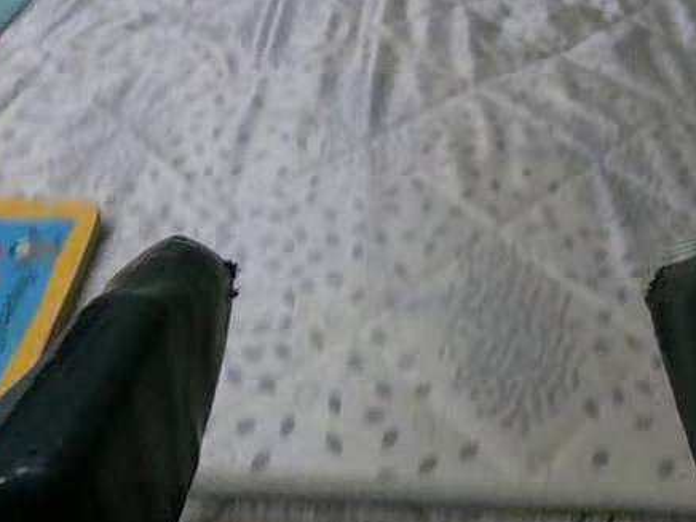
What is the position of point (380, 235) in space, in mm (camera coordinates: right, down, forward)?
(18, -13, 338)

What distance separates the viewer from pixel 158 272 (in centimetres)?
8.3

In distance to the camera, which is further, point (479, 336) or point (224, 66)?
point (224, 66)

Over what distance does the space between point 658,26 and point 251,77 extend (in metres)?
0.341

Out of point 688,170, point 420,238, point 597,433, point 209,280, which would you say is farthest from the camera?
point 688,170

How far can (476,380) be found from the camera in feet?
0.925

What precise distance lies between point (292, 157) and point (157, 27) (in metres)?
0.173

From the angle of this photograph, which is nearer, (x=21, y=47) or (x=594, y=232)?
(x=594, y=232)

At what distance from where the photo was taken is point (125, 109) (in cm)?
40.2

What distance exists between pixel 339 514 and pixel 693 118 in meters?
0.359

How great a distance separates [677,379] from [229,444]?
7.86 inches

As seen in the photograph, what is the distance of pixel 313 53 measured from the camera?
1.496 ft

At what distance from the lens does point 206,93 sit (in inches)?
16.39

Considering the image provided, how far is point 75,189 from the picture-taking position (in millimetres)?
354

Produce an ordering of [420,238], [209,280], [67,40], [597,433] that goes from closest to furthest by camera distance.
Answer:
[209,280], [597,433], [420,238], [67,40]

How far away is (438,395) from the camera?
277mm

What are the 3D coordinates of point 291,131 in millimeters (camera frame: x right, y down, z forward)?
(-33, -78, 395)

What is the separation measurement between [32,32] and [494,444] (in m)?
0.408

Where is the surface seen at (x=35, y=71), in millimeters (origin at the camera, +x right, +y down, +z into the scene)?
(-197, -121, 426)

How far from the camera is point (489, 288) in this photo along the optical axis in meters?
0.318

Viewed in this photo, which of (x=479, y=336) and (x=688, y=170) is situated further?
(x=688, y=170)

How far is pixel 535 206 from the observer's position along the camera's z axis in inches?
14.15

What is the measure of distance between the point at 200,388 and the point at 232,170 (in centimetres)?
29.0
